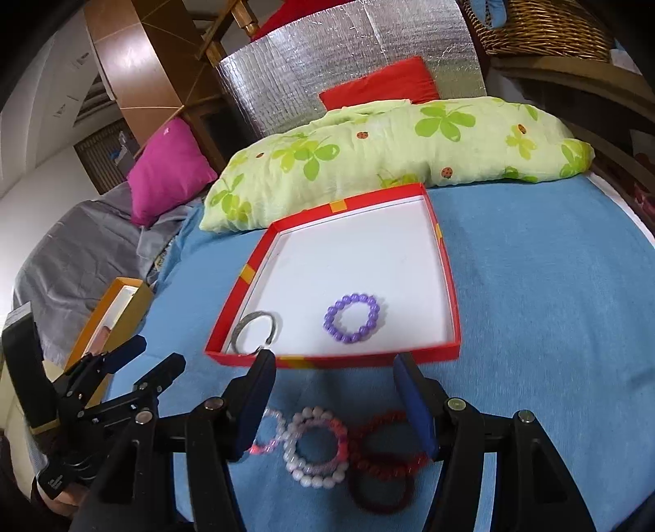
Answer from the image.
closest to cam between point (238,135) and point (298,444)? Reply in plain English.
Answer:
Point (298,444) is nearer the lens.
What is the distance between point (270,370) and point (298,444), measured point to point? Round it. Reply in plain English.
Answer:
Close to 12cm.
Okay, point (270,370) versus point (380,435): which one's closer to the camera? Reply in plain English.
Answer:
Looks like point (270,370).
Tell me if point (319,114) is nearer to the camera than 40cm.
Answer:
No
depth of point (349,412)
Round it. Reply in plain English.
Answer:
Somewhere near 19cm.
